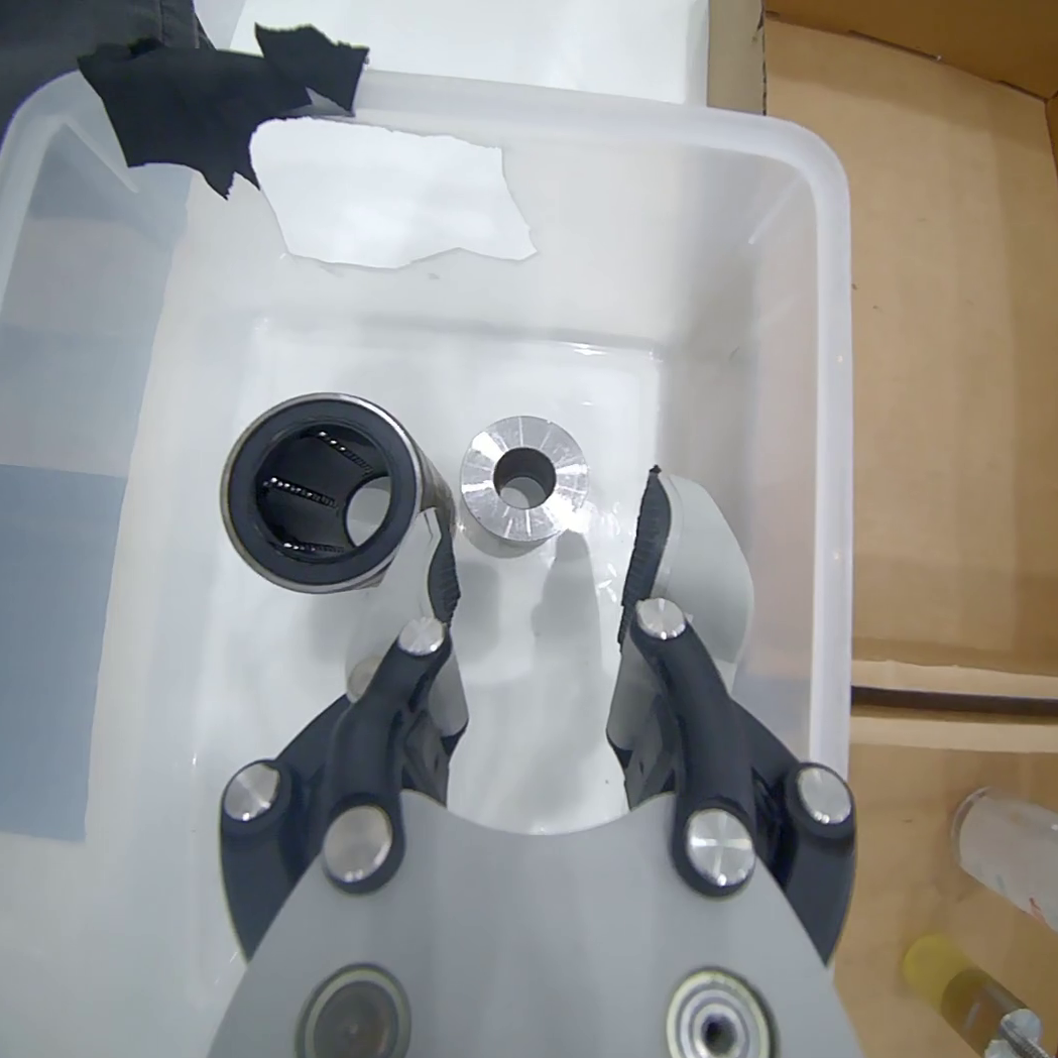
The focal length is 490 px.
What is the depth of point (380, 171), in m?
0.12
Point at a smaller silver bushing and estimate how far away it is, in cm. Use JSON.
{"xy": [524, 475], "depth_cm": 15.6}
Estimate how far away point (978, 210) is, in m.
0.22
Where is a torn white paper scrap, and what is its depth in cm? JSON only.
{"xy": [350, 194], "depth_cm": 13.1}
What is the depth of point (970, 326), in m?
0.21
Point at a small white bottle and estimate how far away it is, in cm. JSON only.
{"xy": [1027, 848], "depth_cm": 15.9}
